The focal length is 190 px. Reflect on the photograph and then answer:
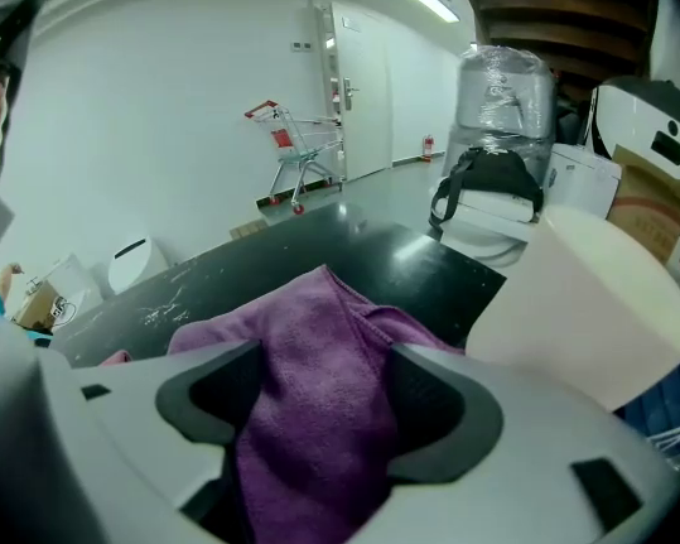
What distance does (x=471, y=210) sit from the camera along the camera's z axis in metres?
0.582

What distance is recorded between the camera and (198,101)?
2.900ft

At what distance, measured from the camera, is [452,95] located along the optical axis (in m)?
2.415

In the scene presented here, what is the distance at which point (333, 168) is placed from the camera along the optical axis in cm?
195.4

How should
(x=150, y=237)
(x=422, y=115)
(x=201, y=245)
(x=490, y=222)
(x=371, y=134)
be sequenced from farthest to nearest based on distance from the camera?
(x=422, y=115), (x=371, y=134), (x=201, y=245), (x=150, y=237), (x=490, y=222)

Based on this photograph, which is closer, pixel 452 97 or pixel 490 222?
pixel 490 222

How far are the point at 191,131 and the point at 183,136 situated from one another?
0.073 metres

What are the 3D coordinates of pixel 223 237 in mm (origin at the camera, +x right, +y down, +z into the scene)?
(-1132, -315, 1642)

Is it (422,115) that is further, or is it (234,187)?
(422,115)

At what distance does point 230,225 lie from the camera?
161.6 cm

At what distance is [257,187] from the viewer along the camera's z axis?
158.9 cm

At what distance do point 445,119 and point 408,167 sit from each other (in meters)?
1.626

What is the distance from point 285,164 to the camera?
1607 millimetres

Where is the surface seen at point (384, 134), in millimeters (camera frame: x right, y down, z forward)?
(608, -1781, 2088)

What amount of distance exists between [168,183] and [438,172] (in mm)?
3116

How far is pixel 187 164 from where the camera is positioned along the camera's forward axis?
3.634 ft

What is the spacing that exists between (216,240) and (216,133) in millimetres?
978

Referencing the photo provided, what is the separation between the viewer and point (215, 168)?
4.149 ft

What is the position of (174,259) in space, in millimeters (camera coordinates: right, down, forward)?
(-1542, -80, 1417)

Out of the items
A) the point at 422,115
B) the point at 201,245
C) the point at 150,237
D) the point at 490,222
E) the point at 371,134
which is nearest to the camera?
the point at 490,222

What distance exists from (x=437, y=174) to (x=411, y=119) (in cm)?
98.8

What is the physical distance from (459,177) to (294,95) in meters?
1.699

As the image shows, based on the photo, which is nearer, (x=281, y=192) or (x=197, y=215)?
(x=197, y=215)
